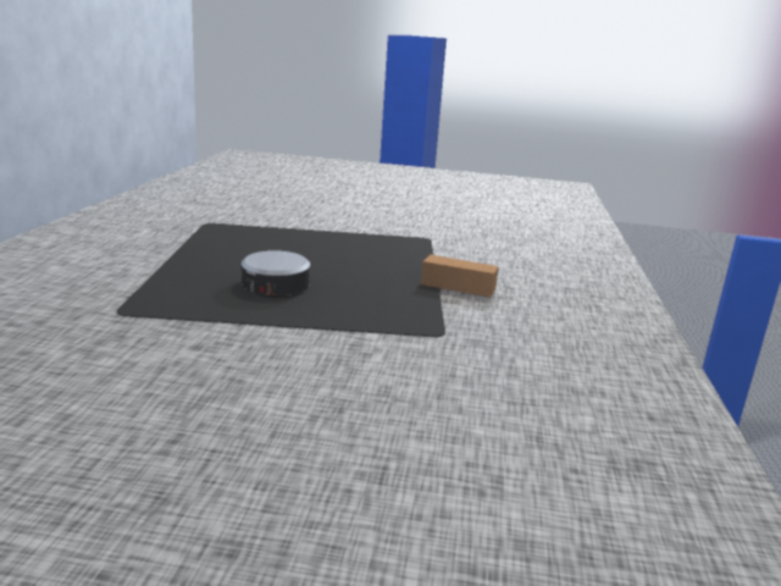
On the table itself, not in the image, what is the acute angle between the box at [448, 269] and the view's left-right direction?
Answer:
19°.
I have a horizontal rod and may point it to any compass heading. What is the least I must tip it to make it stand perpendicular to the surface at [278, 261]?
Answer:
90°.
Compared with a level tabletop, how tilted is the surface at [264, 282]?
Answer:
90°.
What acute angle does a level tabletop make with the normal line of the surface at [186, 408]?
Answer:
90°.
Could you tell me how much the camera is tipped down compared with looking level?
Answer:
21°.
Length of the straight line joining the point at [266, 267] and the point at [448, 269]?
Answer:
235 millimetres.
